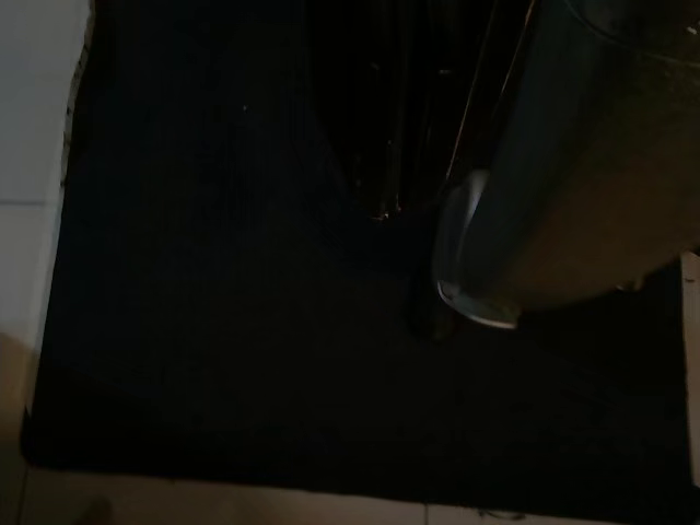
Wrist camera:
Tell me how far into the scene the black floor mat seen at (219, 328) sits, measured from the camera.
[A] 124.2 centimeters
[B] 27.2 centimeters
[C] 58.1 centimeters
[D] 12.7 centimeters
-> [C]
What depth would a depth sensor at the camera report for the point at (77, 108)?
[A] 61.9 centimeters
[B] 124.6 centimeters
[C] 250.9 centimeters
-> [A]
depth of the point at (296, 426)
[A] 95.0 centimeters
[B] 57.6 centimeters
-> [B]
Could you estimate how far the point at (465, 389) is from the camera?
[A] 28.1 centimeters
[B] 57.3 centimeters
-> [B]
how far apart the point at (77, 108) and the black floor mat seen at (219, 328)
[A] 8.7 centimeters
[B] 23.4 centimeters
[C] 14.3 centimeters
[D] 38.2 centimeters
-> [D]
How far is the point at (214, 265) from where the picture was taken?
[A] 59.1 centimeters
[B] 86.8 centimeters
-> [A]
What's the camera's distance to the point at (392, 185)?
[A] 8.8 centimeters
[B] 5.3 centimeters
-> [A]
